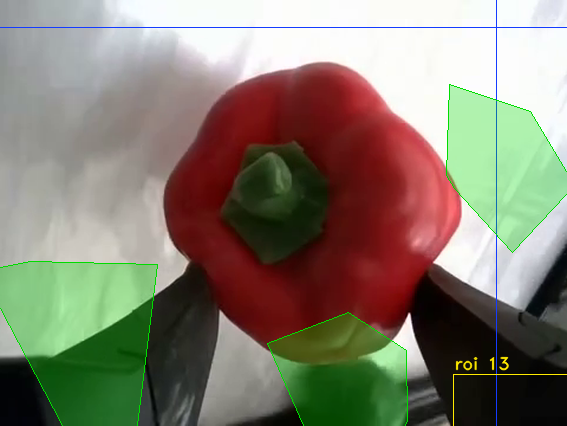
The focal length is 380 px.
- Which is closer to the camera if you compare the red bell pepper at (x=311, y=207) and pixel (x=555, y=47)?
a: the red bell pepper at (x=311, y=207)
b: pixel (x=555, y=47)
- a: the red bell pepper at (x=311, y=207)
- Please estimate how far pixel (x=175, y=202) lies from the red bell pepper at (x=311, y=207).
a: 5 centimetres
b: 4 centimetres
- b: 4 centimetres
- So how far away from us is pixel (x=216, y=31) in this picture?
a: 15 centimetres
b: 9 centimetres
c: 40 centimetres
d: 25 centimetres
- a: 15 centimetres
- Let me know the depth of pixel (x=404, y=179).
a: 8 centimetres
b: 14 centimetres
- a: 8 centimetres
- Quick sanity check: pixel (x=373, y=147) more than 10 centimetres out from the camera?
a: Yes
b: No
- b: No
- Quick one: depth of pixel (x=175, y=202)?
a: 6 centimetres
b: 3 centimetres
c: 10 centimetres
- c: 10 centimetres
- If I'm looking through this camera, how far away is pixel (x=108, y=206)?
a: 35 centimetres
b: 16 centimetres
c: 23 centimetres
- b: 16 centimetres
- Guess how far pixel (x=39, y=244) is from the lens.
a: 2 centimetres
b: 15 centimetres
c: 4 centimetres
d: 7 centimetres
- b: 15 centimetres
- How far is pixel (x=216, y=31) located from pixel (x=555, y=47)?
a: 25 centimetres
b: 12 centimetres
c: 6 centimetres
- a: 25 centimetres
